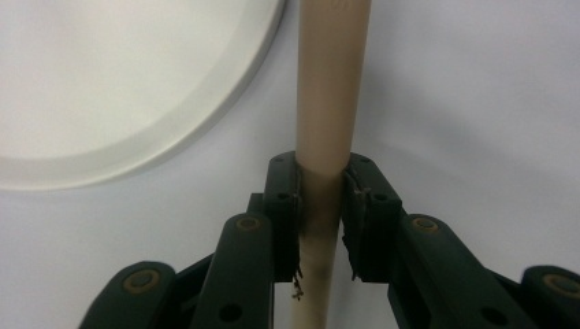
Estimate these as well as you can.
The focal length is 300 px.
I need to know: is the wooden handle located at 328,82 nearer the camera than pixel 156,247 is?
a) Yes
b) No
a
How far into the scene is pixel 62,39, counting from the camera?
a) 24.6 centimeters
b) 11.9 centimeters
c) 35.3 centimeters
d) 17.1 centimeters
b
Camera-to-pixel 393,176 range?
a) 13.1 centimeters
b) 6.6 centimeters
c) 3.3 centimeters
a
I'm wondering how far pixel 516,266 is from the wooden handle located at 328,82.
a) 20.3 centimeters
b) 12.9 centimeters
b
Checking: how far is pixel 134,162 from my camera right now?
a) 11.8 centimeters
b) 20.4 centimeters
a
Estimate the camera's range to pixel 204,73.
a) 4.3 centimeters
b) 2.6 centimeters
c) 7.1 centimeters
d) 11.8 centimeters
d
